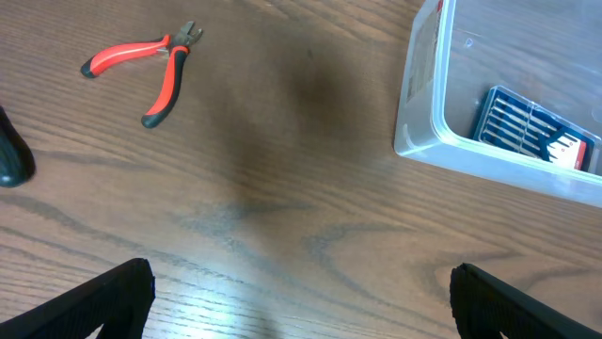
| fingertips to the container at <521, 45> | 39.7 centimetres |
| L/R of the red pliers w.r.t. gripper | Left |
